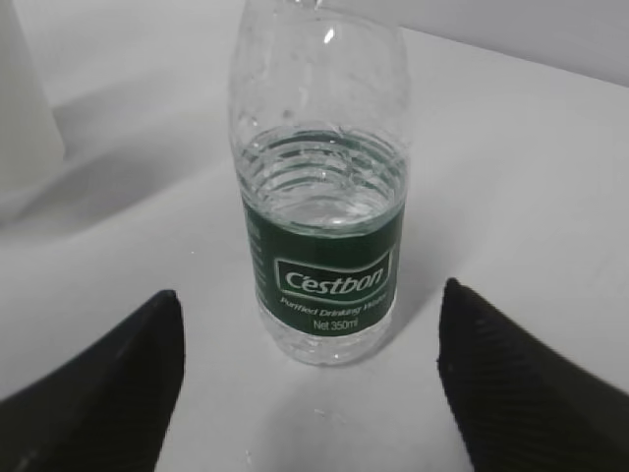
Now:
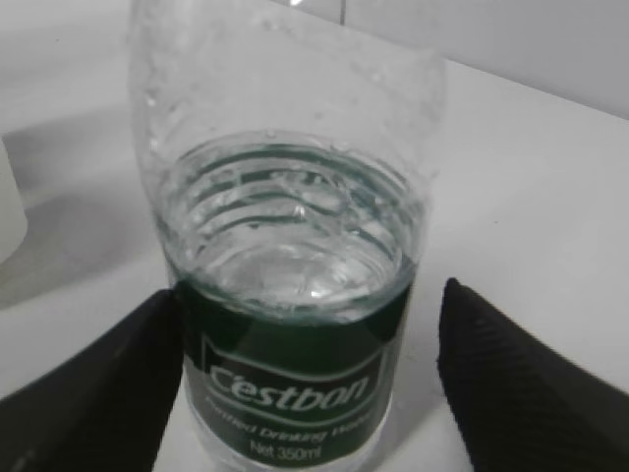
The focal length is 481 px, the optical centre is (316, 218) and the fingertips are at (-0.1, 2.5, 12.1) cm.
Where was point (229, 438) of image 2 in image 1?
[298, 322]
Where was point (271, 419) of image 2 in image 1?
[327, 302]
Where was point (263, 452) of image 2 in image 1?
[322, 327]
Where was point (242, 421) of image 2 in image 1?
[308, 307]
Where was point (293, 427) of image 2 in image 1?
[340, 306]
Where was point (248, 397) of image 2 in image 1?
[312, 290]
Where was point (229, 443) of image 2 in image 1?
[298, 326]
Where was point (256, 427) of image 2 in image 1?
[317, 310]
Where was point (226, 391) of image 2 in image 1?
[298, 288]
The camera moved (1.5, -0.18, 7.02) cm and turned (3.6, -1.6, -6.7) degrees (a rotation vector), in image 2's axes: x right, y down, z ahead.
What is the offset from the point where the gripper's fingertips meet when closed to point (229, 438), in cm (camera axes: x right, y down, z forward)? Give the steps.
Same point in image 1: (298, 322)
Lens distortion: small
With the camera's turn undone = (298, 322) rotated by (-3.6, 1.6, 6.7) degrees = (297, 352)
Parallax in y = 352 - 438 = -86 px
Pixels from centre = 352 - 218 = 134 px
Depth = (focal length * move down - pixels from centre * move ahead) / parallax = (481 * (-0.18) - 134 * 7.02) / (-86) = (-86.58 - 940.68) / (-86) = -1027.26 / (-86) = 11.9 cm
Right of the camera = (x - centre x) * depth / focal length = (229 - 316) * 11.9 / 481 = -2.2 cm
Down from the camera = (y - centre y) * depth / focal length = (438 - 218) * 11.9 / 481 = 5.4 cm
Offset = (right, down, depth) - fingertips = (-2.2, 5.4, 11.9) - (-0.1, 2.5, 12.1) = (-2.1, 2.9, -0.2) cm
If I closed now, would that point be between the fingertips? no
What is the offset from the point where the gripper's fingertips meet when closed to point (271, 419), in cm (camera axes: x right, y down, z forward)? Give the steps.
Same point in image 1: (327, 302)
Lens distortion: small
With the camera's turn undone = (327, 302) rotated by (-3.6, 1.6, 6.7) degrees = (329, 335)
Parallax in y = 335 - 419 = -84 px
Pixels from centre = 335 - 218 = 117 px
Depth = (focal length * move down - pixels from centre * move ahead) / parallax = (481 * (-0.18) - 117 * 7.02) / (-84) = (-86.58 - 821.34) / (-84) = -907.92 / (-84) = 10.8 cm
Right of the camera = (x - centre x) * depth / focal length = (271 - 316) * 10.8 / 481 = -1.0 cm
Down from the camera = (y - centre y) * depth / focal length = (419 - 218) * 10.8 / 481 = 4.5 cm
Offset = (right, down, depth) - fingertips = (-1.0, 4.5, 10.8) - (-0.1, 2.5, 12.1) = (-0.9, 2.0, -1.3) cm
If I closed now, would that point be between the fingertips? maybe
